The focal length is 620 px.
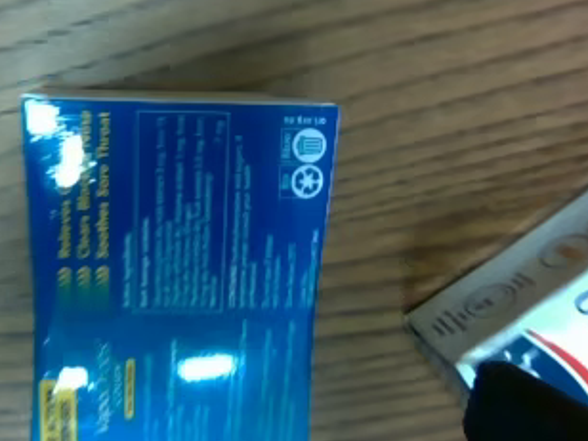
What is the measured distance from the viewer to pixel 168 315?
0.544 feet

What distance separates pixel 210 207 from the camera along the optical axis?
161 mm

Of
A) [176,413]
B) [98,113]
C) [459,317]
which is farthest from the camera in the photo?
[459,317]

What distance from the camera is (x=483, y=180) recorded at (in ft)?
0.69

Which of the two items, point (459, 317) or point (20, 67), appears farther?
point (459, 317)

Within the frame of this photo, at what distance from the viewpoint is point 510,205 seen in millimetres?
215

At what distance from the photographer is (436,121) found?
201mm

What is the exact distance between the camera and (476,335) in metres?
0.19

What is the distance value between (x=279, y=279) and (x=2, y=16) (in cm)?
10.8

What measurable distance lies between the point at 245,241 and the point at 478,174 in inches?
3.34

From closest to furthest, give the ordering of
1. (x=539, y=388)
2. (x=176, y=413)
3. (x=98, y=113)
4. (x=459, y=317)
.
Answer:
(x=539, y=388) → (x=98, y=113) → (x=176, y=413) → (x=459, y=317)

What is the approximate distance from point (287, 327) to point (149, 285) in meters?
0.04

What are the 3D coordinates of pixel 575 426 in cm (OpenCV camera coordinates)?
(3.1, 2.3, 8.1)

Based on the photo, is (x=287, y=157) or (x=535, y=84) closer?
(x=287, y=157)

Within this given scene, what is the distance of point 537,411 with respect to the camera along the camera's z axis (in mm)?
87

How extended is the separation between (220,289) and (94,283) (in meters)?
0.03

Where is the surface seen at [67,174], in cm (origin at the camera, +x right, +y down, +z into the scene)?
(-5.7, -1.1, 14.9)

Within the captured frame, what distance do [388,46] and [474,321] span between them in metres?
0.08

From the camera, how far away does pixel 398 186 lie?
205 mm

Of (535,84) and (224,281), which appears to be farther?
(535,84)

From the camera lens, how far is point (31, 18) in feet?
0.54

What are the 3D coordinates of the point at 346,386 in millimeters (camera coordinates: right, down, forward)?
(16, 55, 221)

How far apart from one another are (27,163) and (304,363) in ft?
0.31
